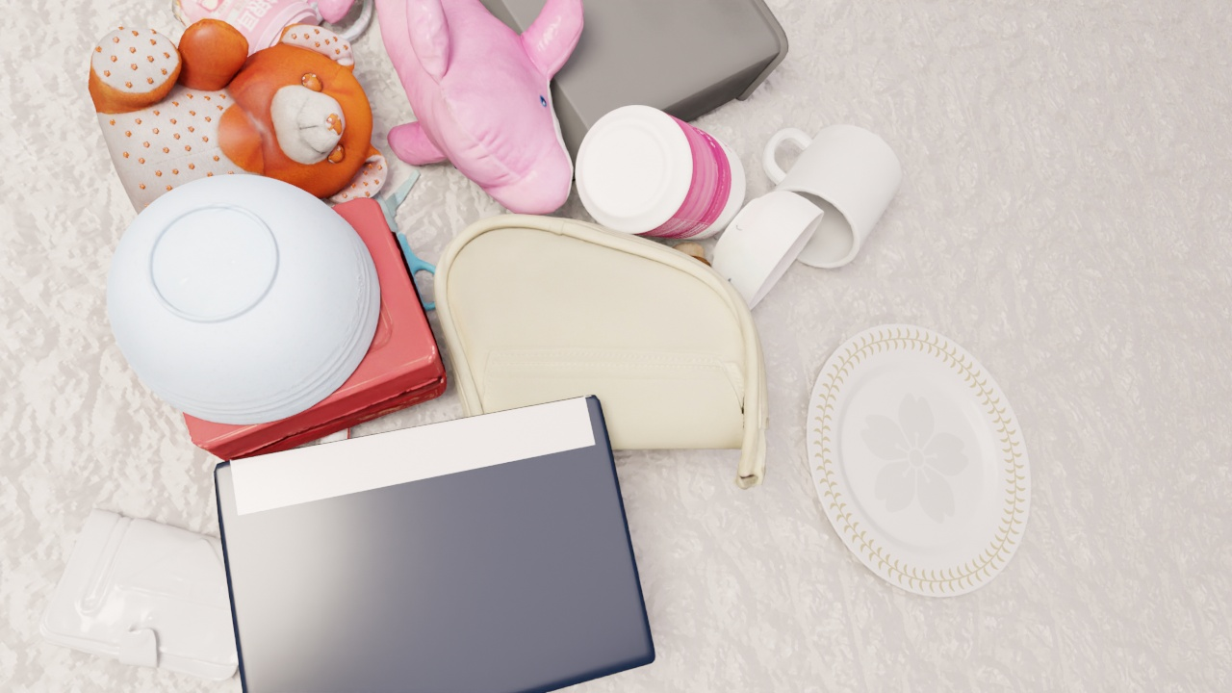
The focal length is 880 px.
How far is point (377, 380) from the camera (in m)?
0.53
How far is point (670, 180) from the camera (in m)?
0.63
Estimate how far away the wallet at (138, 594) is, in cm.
53.2
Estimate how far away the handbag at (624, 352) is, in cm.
63.7
